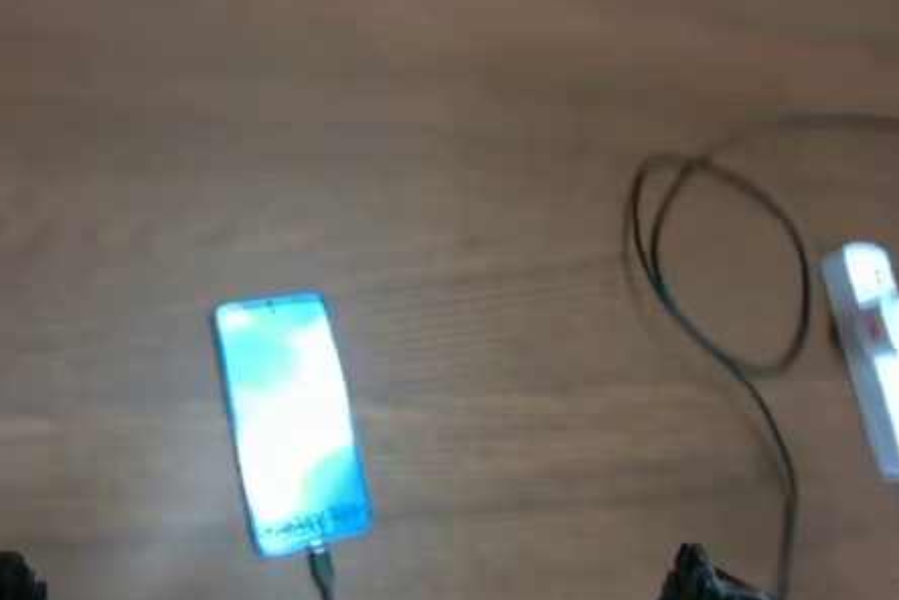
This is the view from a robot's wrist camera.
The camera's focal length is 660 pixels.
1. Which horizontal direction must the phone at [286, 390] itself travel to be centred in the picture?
right
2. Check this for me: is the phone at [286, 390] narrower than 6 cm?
no
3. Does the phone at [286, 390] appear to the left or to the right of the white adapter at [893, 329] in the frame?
left
